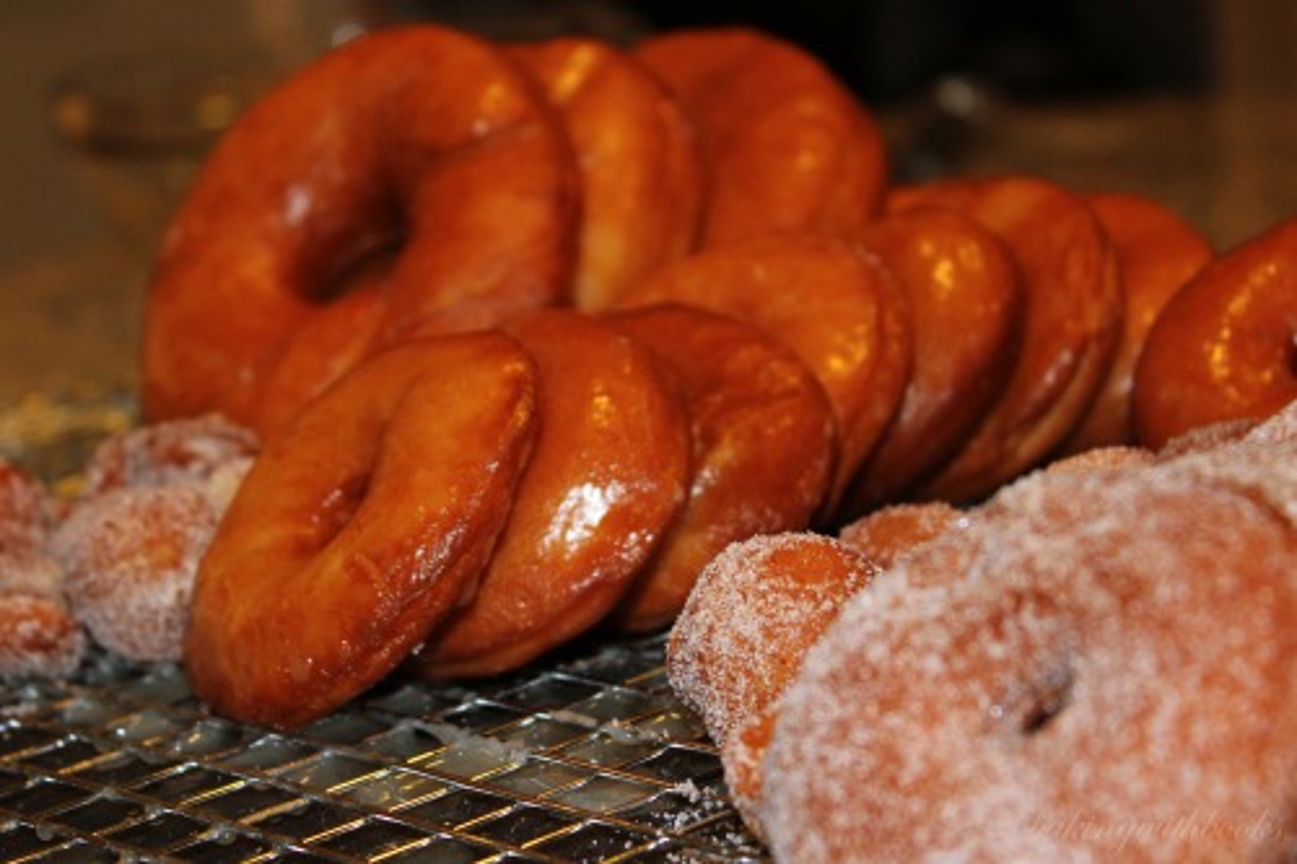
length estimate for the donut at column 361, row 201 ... 88 millimeters
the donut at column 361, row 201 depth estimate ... 544 millimeters
